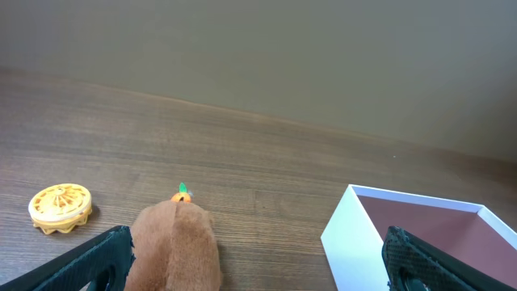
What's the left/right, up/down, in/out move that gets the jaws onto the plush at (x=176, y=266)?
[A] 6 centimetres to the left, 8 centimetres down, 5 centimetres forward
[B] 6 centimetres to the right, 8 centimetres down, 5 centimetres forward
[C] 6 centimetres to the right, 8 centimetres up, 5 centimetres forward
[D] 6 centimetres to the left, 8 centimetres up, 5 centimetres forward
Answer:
[A]
